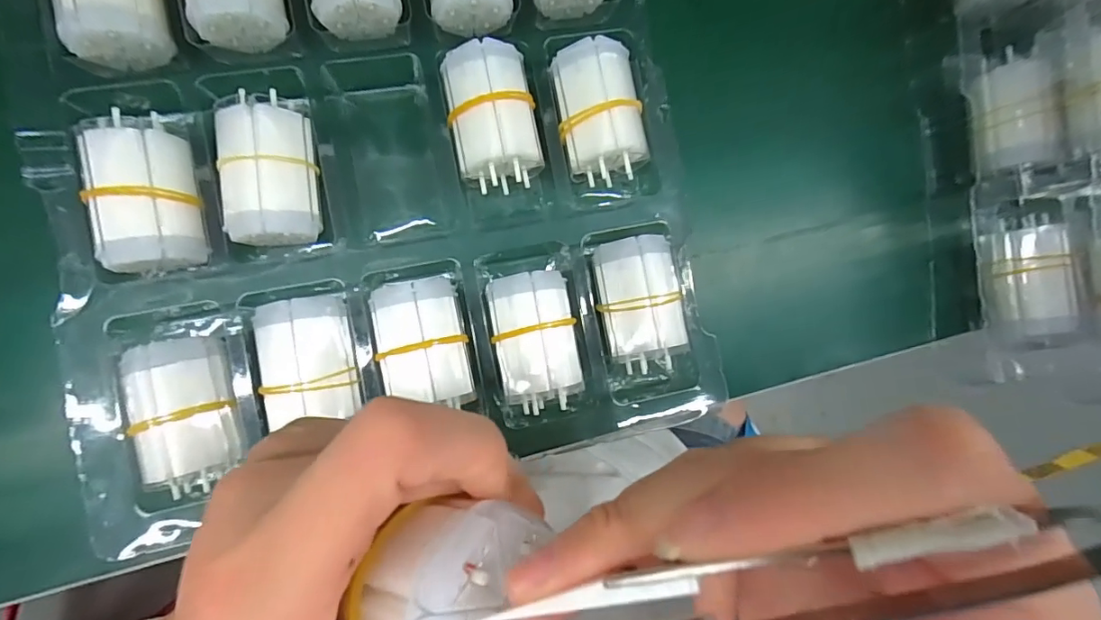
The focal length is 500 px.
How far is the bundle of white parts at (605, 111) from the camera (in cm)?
25.4
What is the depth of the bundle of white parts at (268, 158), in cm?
23.3
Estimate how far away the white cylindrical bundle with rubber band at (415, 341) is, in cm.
23.8
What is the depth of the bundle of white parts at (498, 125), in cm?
24.8
